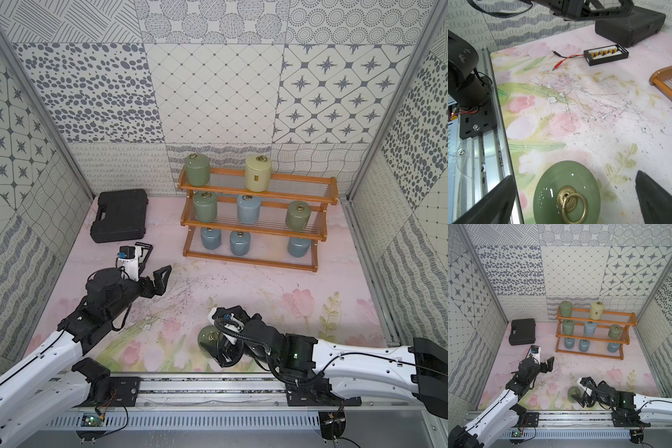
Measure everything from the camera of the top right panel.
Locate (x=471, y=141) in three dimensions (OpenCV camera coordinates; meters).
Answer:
(-0.182, 0.057, 0.288)

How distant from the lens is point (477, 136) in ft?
0.969

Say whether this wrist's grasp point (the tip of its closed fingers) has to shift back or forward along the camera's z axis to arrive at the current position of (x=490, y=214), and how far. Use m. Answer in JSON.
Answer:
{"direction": "back", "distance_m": 0.018}

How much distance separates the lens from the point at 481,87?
12.94 inches

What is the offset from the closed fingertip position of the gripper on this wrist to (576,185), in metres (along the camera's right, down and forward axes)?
(0.007, 0.026, 0.041)

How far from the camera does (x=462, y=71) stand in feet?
0.837

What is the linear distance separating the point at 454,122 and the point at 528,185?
0.771 ft

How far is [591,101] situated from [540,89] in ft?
0.494

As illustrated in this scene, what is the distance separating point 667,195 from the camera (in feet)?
0.207

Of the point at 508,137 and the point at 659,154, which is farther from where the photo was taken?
the point at 508,137

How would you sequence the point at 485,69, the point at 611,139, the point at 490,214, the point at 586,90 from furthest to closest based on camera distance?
the point at 485,69
the point at 586,90
the point at 611,139
the point at 490,214

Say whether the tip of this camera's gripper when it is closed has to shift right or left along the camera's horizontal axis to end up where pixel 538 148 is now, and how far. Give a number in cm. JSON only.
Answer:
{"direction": "left", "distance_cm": 5.4}

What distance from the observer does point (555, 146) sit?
0.258m

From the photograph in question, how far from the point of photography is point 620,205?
18.7 cm

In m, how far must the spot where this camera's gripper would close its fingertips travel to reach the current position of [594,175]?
0.142

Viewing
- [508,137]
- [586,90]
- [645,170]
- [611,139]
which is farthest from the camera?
[586,90]

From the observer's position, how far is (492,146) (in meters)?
0.277

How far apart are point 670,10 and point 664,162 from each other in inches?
24.38

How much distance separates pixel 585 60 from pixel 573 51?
2.85 inches

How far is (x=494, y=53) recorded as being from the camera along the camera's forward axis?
52.1cm

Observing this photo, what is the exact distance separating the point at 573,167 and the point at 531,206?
10.9 cm

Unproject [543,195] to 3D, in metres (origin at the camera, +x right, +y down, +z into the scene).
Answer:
(-0.017, 0.084, 0.140)

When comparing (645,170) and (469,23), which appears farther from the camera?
(469,23)

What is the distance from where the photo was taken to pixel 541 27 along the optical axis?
57.7cm

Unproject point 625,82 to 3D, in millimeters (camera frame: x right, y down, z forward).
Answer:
(192, -80, 343)

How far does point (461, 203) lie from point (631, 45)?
1.990 feet

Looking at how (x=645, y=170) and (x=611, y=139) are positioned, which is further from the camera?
(x=611, y=139)
